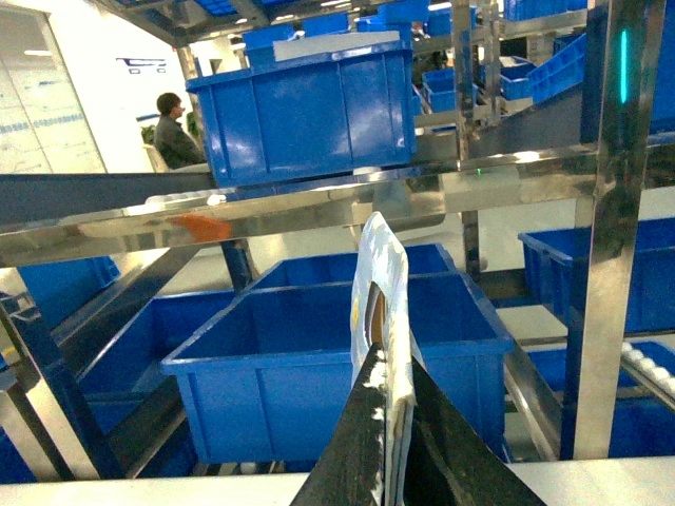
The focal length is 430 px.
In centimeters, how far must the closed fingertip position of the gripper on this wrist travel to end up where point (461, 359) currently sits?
46.3

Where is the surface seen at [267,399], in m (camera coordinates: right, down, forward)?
(-0.112, 0.190, 0.580)

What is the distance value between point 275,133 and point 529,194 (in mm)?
429

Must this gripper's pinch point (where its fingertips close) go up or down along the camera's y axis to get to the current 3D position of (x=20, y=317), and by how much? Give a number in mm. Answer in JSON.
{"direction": "down", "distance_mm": 44}

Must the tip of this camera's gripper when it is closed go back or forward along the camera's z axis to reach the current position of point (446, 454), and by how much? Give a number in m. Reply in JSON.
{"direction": "back", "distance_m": 0.035}

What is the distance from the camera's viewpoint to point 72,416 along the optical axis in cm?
54.5

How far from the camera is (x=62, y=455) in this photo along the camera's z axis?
1.864 ft

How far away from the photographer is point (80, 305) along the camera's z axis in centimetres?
75.8

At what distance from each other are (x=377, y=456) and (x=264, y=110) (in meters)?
0.657

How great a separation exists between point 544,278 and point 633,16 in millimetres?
771

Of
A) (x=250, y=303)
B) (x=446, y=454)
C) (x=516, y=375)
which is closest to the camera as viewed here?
(x=446, y=454)

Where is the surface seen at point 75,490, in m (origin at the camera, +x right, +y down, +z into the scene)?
(-0.356, 0.301, 0.545)

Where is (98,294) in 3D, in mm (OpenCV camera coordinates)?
(-480, 65, 806)

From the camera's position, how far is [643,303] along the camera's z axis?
856 millimetres

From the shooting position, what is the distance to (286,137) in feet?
2.165

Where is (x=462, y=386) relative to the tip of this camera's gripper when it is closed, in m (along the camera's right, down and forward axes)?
(0.139, 0.140, 0.448)

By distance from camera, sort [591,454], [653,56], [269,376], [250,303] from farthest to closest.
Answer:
[250,303] → [269,376] → [591,454] → [653,56]

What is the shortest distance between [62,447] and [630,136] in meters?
0.736

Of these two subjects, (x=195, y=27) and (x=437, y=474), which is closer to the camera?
(x=437, y=474)

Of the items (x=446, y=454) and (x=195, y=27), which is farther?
(x=195, y=27)

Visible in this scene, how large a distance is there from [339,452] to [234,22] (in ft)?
3.758

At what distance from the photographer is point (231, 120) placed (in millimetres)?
664

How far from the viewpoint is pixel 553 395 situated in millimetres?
583

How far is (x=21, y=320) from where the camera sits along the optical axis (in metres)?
0.488

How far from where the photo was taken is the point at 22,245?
42.4 cm

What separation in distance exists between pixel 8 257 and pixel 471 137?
869mm
